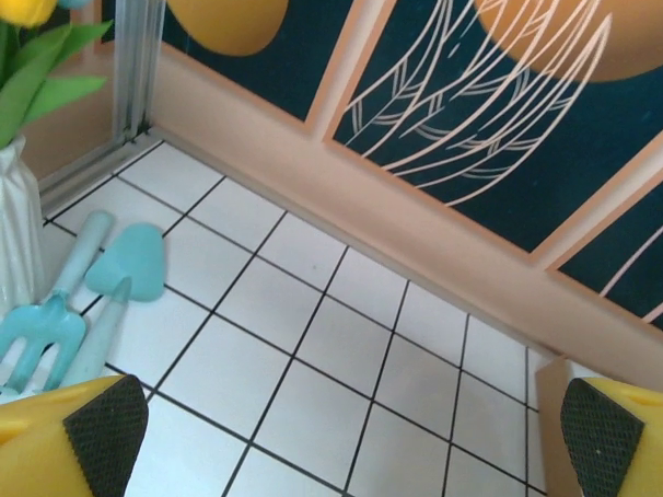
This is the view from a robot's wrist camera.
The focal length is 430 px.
1. Question for the scene: gripper goes 40 centimeters ahead in its facing direction — is the vase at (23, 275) still beyond it? Answer yes or no.
No.
2. By how much, and which way, is the vase off to the side of the gripper? [centimeters]
27.3 left
